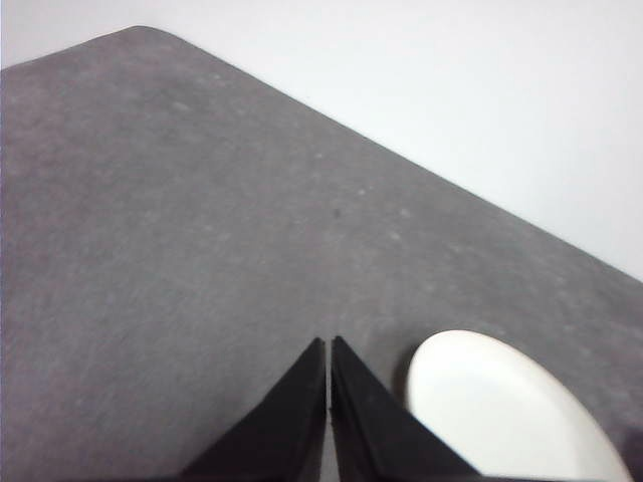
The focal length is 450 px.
Question: For the next grasp on the white plate @ column 502, row 411, shift left or shift right?
Answer: right

Question: Compute the depth of the white plate @ column 502, row 411 in camera coordinates.
Answer: 37.9 cm

Question: Homework: given the wrist camera view, must the robot's hand move up or down to point directly at the white plate @ column 502, row 411?
Answer: down

